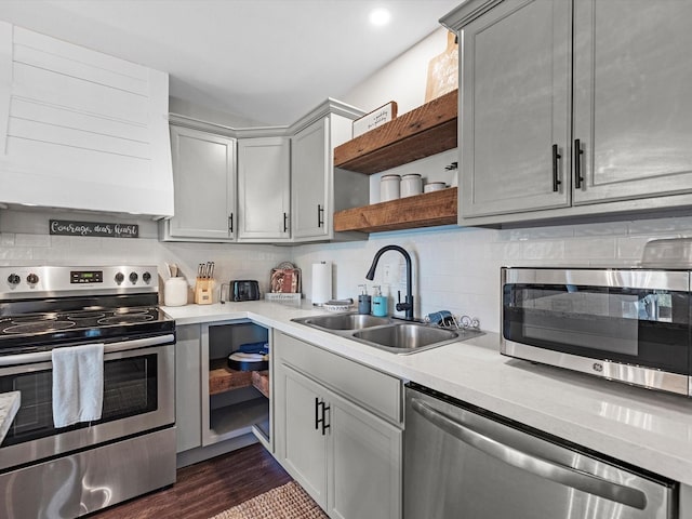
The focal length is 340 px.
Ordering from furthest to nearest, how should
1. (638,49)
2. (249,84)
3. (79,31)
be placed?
(249,84), (79,31), (638,49)

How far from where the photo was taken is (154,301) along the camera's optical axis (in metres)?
2.38

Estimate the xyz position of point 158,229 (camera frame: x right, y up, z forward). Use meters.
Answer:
(-1.39, 0.22, 2.49)

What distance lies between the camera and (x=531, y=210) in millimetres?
1151

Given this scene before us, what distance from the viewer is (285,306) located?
8.14 feet

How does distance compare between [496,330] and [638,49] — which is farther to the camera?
[496,330]

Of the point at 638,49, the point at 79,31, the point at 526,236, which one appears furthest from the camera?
the point at 79,31

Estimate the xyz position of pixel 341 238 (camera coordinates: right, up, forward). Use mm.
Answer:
(-32, 137, 2195)

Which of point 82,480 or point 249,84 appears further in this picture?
point 249,84

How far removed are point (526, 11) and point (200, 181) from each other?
83.4 inches

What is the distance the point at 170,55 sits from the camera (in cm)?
207

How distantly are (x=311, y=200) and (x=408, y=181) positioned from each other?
2.52 feet

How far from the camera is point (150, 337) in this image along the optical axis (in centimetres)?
180

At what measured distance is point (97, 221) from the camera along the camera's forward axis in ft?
7.43

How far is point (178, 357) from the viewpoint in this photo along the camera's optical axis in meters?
2.01

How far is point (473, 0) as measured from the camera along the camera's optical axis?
127cm

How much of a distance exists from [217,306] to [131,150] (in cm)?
116

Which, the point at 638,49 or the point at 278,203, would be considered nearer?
the point at 638,49

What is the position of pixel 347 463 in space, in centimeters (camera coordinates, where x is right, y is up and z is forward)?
(1, -84, 139)

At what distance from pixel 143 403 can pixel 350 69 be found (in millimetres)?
2369

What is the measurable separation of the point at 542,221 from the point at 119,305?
8.20 ft

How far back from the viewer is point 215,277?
2734 mm

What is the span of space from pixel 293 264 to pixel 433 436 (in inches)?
87.5
